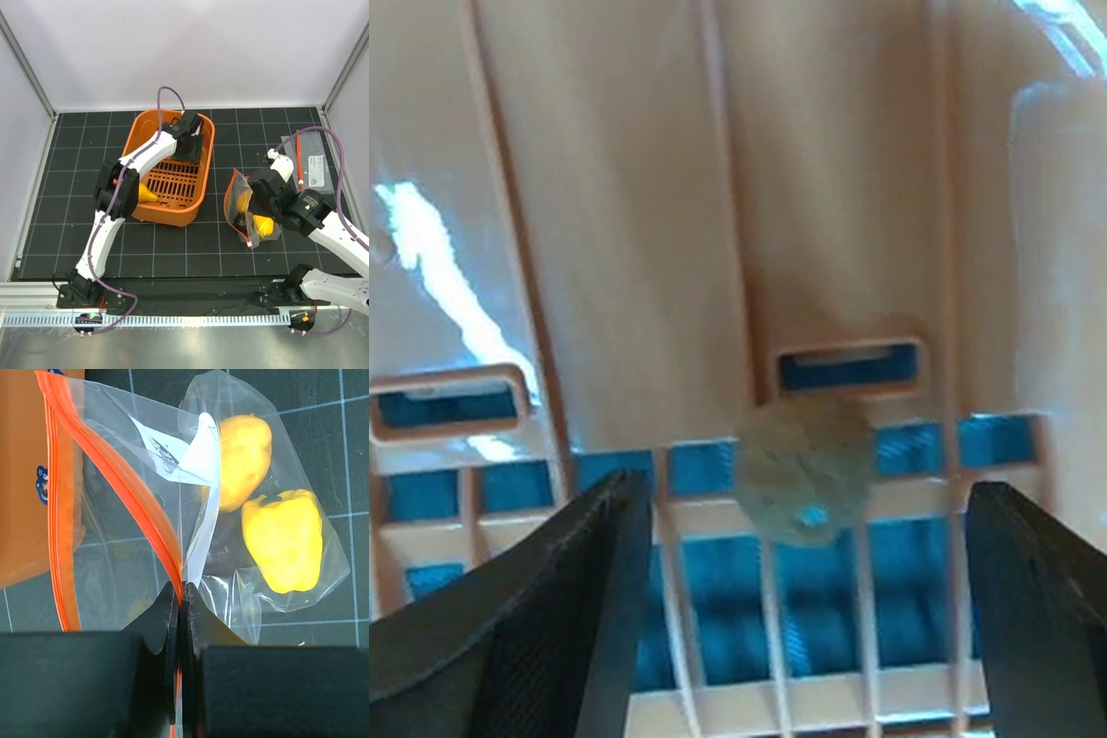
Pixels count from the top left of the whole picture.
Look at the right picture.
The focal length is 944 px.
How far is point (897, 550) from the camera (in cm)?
16.6
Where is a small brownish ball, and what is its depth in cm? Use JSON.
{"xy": [803, 468], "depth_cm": 14.9}
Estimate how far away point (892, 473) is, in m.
0.160
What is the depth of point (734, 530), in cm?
16.0
